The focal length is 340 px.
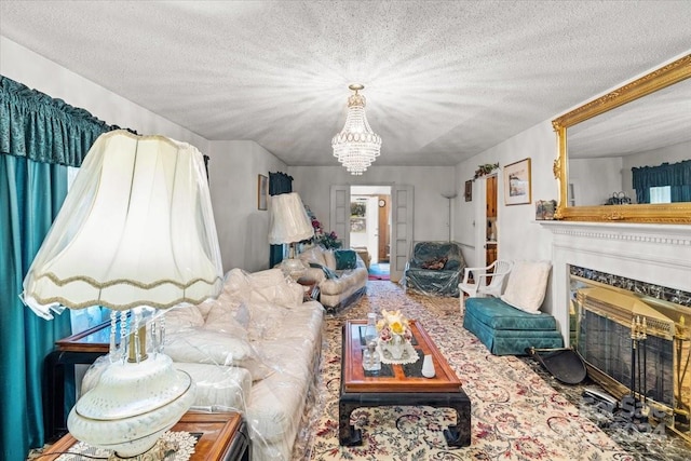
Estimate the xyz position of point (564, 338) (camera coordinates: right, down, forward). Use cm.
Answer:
(214, 105, 332)

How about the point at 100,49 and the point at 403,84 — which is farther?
the point at 403,84

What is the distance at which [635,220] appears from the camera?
2480 mm

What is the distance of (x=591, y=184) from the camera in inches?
117

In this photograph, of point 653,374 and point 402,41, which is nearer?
point 402,41

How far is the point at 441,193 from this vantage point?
23.0 feet

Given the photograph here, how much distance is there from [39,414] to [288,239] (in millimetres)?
2452

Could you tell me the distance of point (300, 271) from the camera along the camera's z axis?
164 inches

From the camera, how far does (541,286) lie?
351 cm

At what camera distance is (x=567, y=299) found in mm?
3297

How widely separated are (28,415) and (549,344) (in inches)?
161

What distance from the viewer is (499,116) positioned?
3428 millimetres

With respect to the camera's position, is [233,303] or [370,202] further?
[370,202]

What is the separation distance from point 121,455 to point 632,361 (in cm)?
310

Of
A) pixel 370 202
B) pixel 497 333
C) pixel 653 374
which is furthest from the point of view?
pixel 370 202

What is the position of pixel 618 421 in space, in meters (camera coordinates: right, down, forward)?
(1.82, 1.27, 2.27)

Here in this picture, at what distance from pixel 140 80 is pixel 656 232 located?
3770mm

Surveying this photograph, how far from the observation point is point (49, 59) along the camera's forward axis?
216cm

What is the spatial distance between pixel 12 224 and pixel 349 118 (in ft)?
7.26

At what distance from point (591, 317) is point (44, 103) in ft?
14.4

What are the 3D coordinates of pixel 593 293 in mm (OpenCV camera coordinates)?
(2166, 547, 2969)

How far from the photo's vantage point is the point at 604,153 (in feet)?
9.23

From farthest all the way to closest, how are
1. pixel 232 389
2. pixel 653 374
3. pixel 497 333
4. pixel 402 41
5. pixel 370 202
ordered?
pixel 370 202 → pixel 497 333 → pixel 653 374 → pixel 402 41 → pixel 232 389
